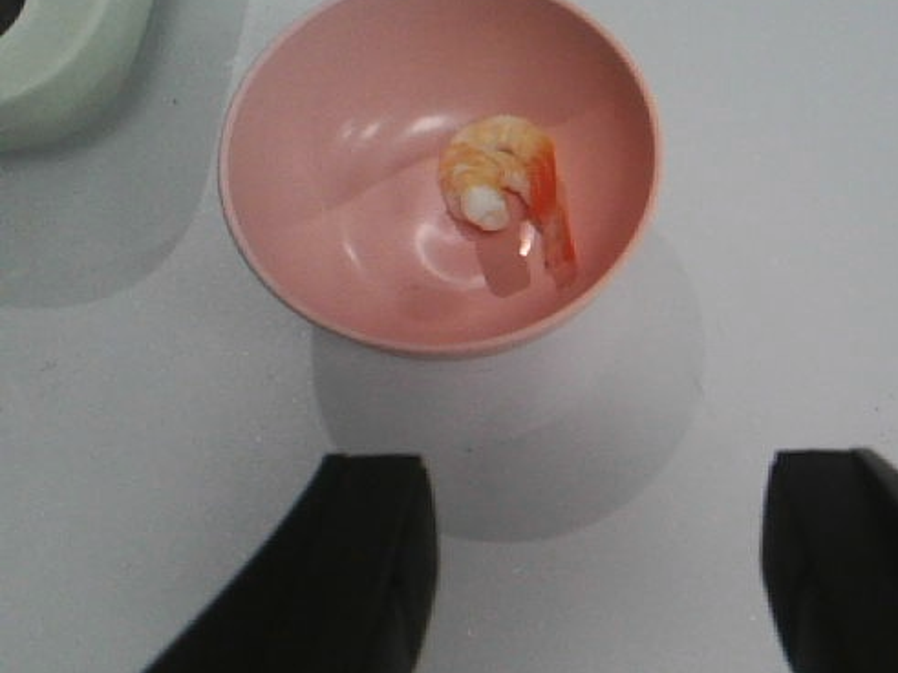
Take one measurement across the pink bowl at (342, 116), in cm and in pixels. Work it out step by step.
Physical span ~ 13.2 cm
Edges: (220, 163), (657, 163)
Span in pixels = 657 - 220 = 437 px
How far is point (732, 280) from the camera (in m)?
0.33
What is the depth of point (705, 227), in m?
0.34
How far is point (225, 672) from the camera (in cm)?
7.8
